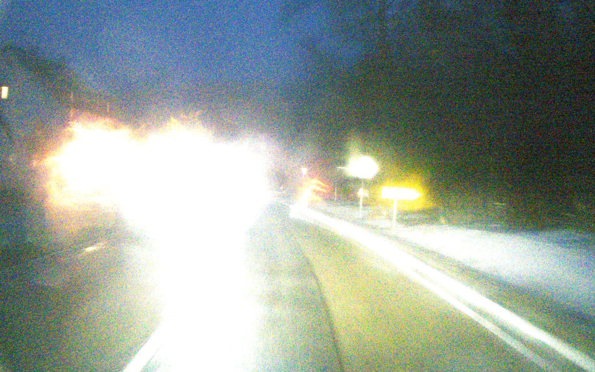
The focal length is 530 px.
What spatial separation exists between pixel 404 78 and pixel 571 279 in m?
16.9

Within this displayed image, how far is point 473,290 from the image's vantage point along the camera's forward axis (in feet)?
24.8

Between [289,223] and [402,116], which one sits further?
[402,116]

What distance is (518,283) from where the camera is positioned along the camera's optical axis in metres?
8.60

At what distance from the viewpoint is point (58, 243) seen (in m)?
12.8

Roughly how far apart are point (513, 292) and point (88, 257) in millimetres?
8383

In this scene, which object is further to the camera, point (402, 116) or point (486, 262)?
point (402, 116)

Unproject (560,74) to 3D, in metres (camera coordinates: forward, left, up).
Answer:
(15.48, -7.70, 3.12)

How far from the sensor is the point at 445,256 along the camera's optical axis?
11.4 m

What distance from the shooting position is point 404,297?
24.2 feet

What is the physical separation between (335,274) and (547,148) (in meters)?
9.67

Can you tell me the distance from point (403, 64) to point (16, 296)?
2167cm

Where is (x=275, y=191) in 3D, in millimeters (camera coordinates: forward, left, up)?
(77427, 3082, -721)

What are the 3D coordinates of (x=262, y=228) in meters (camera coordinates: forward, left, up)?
(18.64, 1.22, -1.42)

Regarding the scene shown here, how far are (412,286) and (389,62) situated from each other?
18.4 metres

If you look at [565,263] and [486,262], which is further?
[486,262]

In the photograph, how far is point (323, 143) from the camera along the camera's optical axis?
23.7 metres

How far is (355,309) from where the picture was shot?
21.7 ft

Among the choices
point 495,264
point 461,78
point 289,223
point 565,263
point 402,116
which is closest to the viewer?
point 565,263

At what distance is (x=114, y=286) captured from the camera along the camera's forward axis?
8.19 m

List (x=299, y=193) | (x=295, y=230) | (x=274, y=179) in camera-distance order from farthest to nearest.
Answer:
(x=274, y=179)
(x=299, y=193)
(x=295, y=230)

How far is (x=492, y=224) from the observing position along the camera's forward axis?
620 inches

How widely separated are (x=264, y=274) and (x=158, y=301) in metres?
2.44
